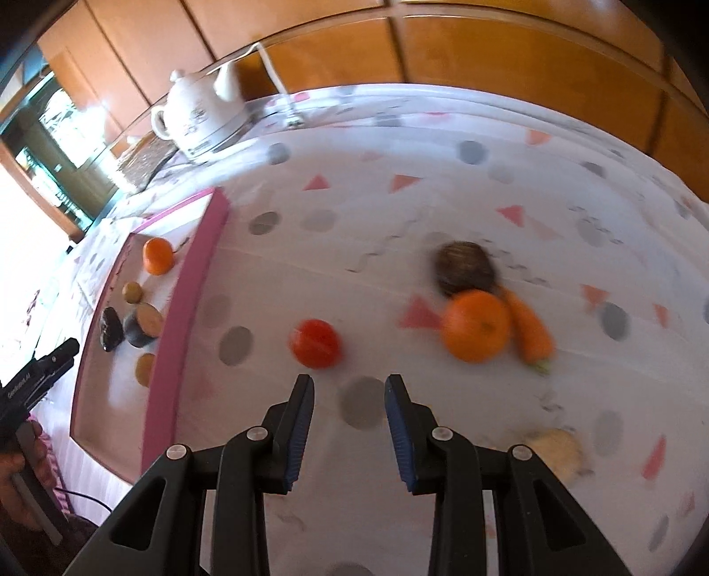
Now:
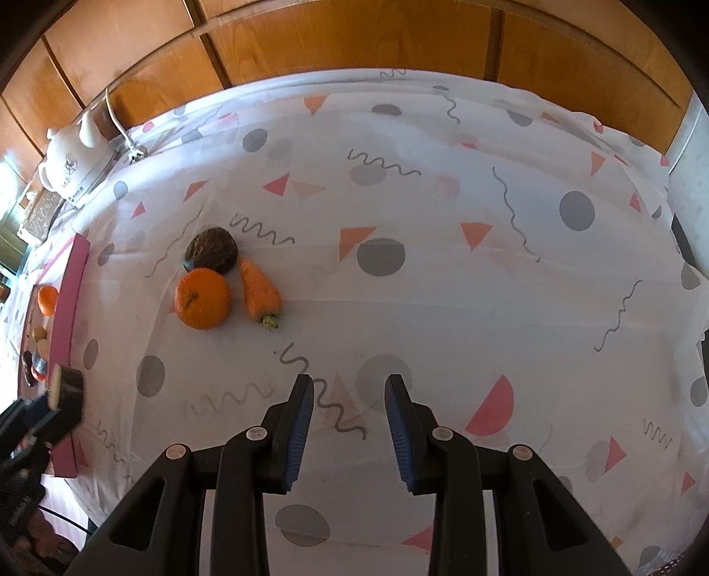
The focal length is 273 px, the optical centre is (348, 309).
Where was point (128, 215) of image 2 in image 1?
[298, 185]
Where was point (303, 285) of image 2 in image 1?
[561, 333]
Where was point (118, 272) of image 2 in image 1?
[294, 250]
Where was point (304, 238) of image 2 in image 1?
[554, 284]
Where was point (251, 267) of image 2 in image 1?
[526, 305]
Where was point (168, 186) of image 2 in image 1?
[359, 168]
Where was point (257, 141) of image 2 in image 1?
[476, 154]
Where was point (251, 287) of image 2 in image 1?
[530, 327]
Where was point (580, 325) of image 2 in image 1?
[699, 401]
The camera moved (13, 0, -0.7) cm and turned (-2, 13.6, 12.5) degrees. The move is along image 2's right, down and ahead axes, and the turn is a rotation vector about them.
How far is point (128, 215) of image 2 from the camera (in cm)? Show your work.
Match in image 1: (298, 185)
Lens distortion: too large to triangulate
Depth by eye ≈ 23.5 cm
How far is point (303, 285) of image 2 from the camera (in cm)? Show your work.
Match in image 1: (561, 333)
Lens distortion: too large to triangulate
Depth by eye ≈ 17.1 cm
